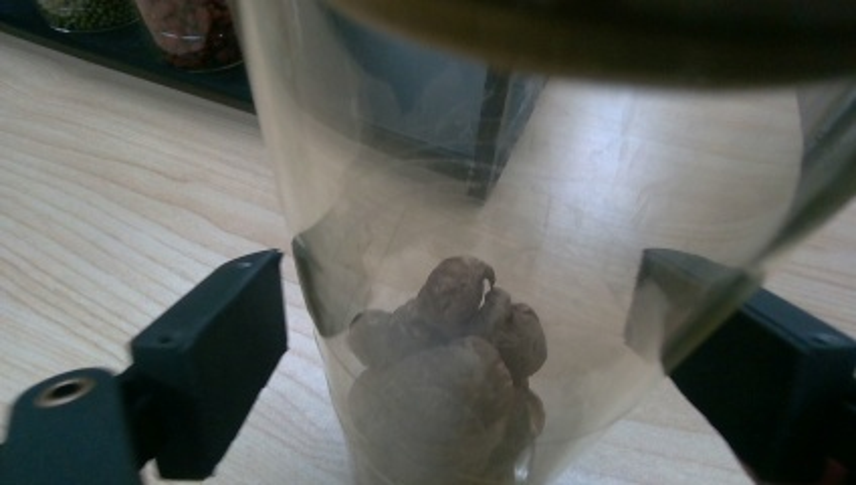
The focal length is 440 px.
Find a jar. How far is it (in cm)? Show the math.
Position in the image: (188, 25)
Endpoints: (152, 35), (235, 35)
Span in the image = 235 - 152 = 83 px
Physical span ≈ 4.6 cm
Depth = focal length × physical span / span in the image = 440 × 4.6 / 83 = 24.4 cm
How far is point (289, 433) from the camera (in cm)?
14.1
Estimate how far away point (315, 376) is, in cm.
15.5
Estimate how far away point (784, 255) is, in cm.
19.8
